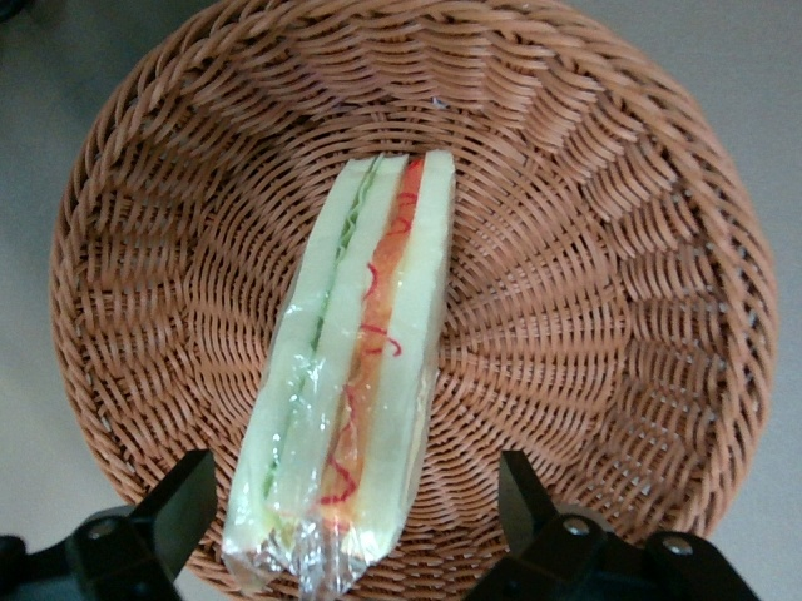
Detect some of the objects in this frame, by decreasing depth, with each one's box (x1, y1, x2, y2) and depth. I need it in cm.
- brown wicker basket: [51, 0, 777, 600], 21.3 cm
- wrapped sandwich: [223, 150, 455, 601], 13.1 cm

